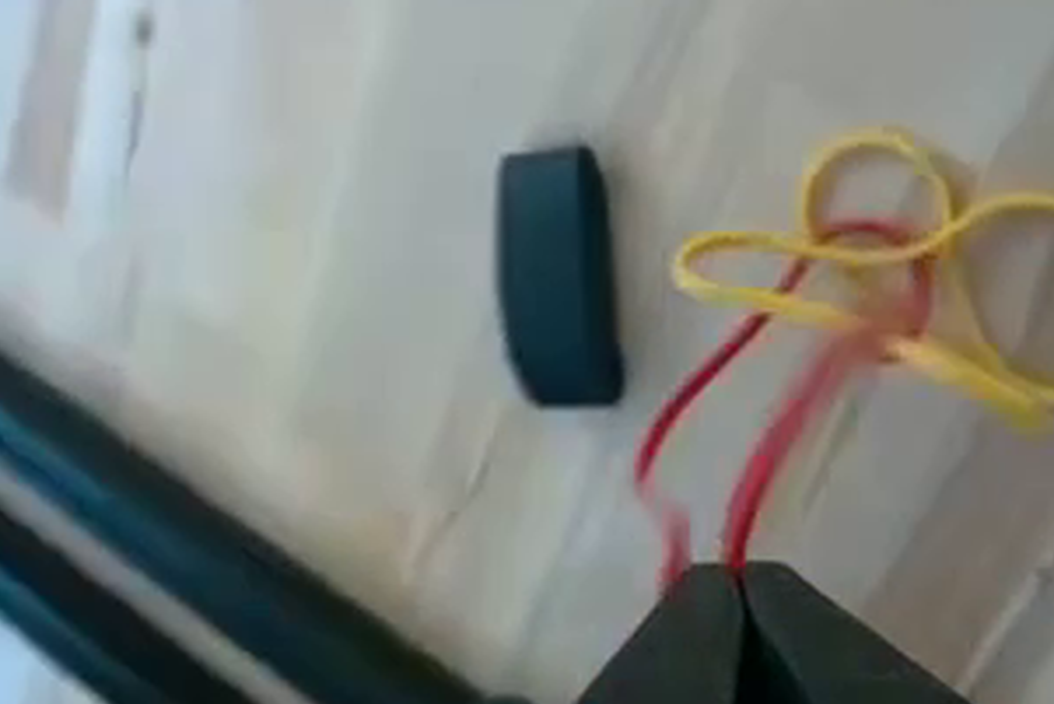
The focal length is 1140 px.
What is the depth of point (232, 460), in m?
0.316
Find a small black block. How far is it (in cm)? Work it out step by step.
Location: (558, 274)
Opposite edges: (544, 147), (568, 408)
Size in pixels = sqrt((568 - 544)**2 + (408 - 147)**2) = 262 px
Real size ~ 5.5 cm
Depth = focal length * real size / size in pixels = 1140 * 5.5 / 262 = 23.9 cm
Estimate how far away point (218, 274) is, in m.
0.299
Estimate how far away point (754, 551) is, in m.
0.251
